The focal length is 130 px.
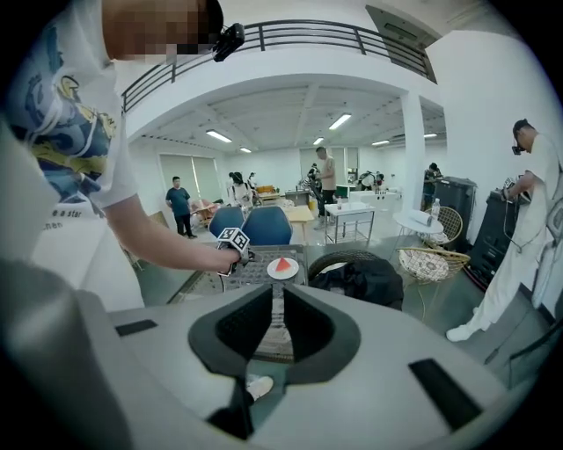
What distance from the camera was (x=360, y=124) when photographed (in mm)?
3435

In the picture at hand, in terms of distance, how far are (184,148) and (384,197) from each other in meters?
7.023

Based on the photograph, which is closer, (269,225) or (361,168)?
(269,225)

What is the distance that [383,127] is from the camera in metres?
3.410

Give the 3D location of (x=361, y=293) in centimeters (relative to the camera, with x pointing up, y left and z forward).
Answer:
(-36.4, -40.6, 55.3)

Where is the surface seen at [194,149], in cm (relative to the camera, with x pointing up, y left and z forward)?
(273.1, 331.7, 426.9)

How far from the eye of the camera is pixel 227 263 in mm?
413

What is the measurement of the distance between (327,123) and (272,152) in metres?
3.059

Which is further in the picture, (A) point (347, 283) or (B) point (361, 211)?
(B) point (361, 211)

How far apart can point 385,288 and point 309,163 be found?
6499 millimetres

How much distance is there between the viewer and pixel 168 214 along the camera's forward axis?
10.546 ft

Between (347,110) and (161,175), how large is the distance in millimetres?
5273

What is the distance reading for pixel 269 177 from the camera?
6.287m

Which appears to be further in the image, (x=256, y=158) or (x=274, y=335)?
(x=256, y=158)

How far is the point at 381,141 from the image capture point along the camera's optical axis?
452.8 centimetres

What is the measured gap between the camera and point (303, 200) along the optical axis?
4401 millimetres

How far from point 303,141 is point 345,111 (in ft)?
9.960

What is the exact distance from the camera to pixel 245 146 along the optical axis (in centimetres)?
534.8

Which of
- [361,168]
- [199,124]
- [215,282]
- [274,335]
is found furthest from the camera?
[361,168]

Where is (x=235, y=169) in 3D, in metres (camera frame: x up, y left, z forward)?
(2.572, 2.273, 6.250)

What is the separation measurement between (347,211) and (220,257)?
74.12 inches

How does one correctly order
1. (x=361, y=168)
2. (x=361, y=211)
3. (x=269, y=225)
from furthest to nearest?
(x=361, y=168), (x=361, y=211), (x=269, y=225)

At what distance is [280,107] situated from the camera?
2.499m
